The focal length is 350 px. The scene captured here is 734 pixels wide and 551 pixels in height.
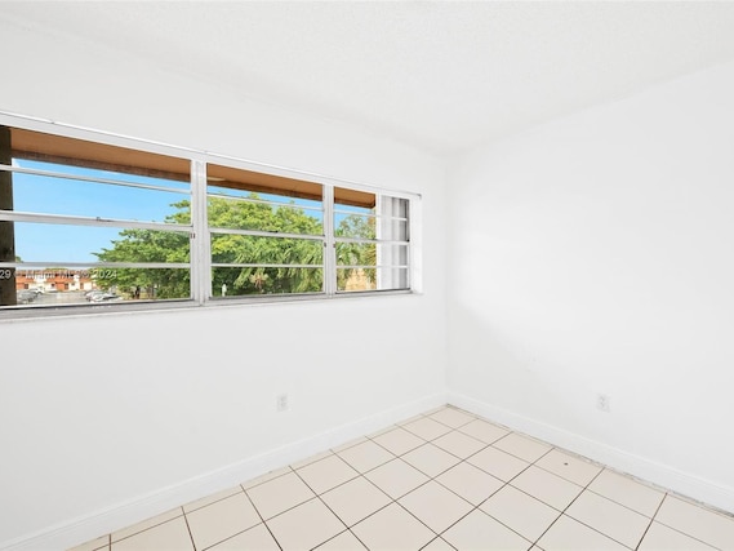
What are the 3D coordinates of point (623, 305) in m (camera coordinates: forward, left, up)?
(2.37, -1.73, -0.20)

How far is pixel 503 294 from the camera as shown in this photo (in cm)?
306

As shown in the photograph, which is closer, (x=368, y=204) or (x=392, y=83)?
(x=392, y=83)

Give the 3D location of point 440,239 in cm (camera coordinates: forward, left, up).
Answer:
(350, -73, 36)

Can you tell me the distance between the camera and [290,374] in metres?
2.47

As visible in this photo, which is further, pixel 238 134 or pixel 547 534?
pixel 238 134

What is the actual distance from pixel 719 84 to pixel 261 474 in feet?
11.9

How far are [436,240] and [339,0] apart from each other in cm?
229

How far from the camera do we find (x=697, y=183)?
206 centimetres

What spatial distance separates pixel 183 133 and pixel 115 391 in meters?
1.48

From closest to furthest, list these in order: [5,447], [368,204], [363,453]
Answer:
[5,447], [363,453], [368,204]

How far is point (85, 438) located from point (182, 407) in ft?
1.46

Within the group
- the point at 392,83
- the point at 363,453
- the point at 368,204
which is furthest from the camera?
the point at 368,204

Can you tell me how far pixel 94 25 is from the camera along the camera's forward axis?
1.64m

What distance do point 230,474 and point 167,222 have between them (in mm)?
1600

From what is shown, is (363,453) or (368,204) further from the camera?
(368,204)

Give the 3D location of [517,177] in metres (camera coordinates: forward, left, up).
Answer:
(2.95, -1.27, 0.83)

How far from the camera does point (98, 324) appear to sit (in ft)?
5.91

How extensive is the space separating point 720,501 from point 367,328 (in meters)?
2.35

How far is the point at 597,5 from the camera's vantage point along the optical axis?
4.98 ft

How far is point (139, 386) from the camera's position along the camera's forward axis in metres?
1.90

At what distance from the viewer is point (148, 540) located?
1.76 metres

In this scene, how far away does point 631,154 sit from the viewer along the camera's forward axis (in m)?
2.31
